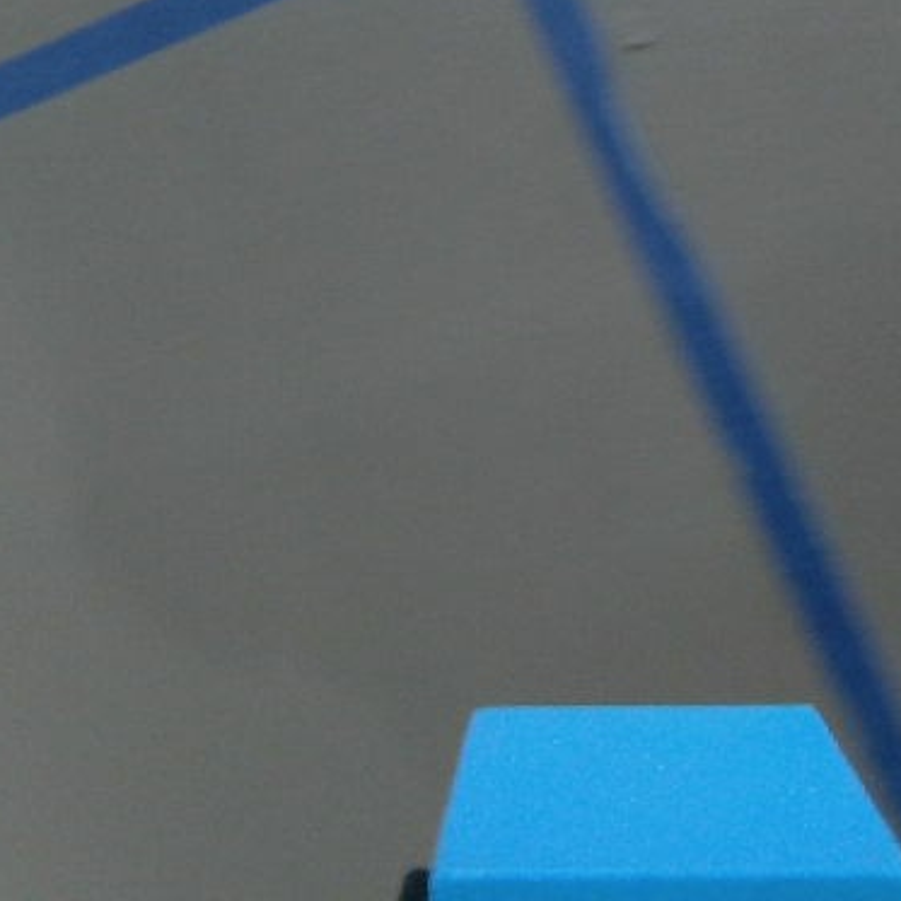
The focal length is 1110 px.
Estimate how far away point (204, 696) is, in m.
0.22
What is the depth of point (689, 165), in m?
0.20
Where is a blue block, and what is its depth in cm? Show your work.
Pixel: (578, 803)
Edges: (450, 803), (870, 803)
Size in the image = 870 - 450 = 420 px
True size ≈ 4.9 cm
Distance = focal length × true size / size in the image = 1110 × 4.9 / 420 = 12.9 cm
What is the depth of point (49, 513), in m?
0.22
